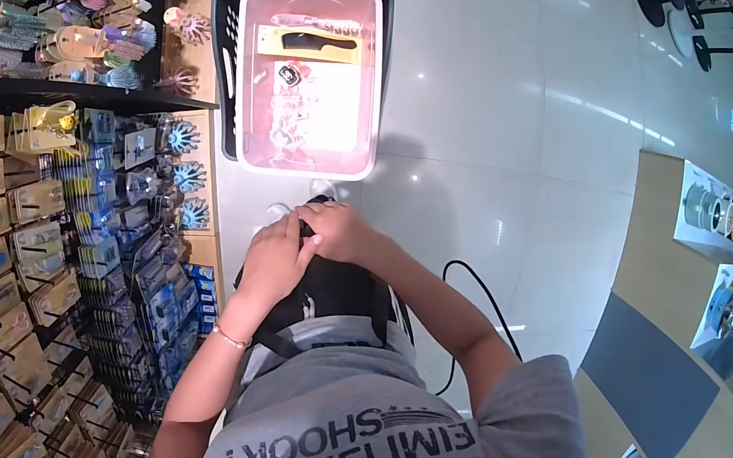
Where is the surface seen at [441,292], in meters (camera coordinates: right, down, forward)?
(0.092, 0.073, 0.394)

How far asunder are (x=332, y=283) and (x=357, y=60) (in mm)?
599

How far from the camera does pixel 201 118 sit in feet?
3.71

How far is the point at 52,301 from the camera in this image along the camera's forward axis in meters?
0.49

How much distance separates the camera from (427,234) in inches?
52.06

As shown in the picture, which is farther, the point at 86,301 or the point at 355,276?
the point at 86,301

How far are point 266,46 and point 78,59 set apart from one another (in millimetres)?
433

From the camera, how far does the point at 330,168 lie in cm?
92.7

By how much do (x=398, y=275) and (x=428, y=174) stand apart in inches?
36.34

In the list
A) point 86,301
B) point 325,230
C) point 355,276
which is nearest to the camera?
point 325,230

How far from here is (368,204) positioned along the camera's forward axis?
4.422 feet

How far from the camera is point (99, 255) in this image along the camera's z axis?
64.5 cm

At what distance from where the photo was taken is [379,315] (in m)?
0.47

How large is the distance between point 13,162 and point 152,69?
2.601 ft

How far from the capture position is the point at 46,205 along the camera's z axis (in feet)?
1.56

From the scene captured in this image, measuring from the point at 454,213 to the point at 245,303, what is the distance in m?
1.05

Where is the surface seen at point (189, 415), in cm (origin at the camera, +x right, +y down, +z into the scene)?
(-20.2, 22.9, 32.4)

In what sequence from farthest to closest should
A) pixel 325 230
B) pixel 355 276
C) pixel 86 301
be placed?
pixel 86 301 → pixel 355 276 → pixel 325 230

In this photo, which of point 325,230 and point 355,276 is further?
point 355,276

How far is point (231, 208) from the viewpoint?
130.0cm

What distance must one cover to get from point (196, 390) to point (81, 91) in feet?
2.21

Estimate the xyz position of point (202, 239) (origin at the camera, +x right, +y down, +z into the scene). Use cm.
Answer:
(-65.9, 4.2, 125.8)
